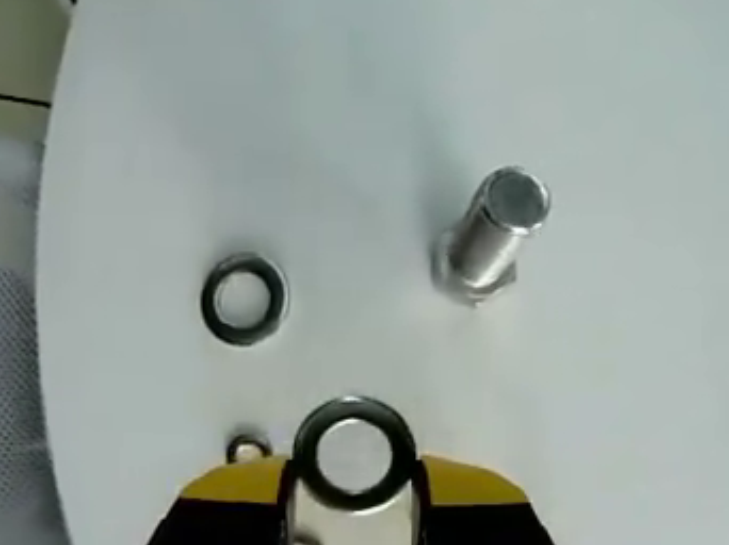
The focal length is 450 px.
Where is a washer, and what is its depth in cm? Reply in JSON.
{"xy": [237, 265], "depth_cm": 18.0}
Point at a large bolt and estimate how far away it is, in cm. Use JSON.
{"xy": [474, 254], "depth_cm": 13.3}
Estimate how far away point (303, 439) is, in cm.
12.8
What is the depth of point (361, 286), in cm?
17.4
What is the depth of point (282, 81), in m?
0.204
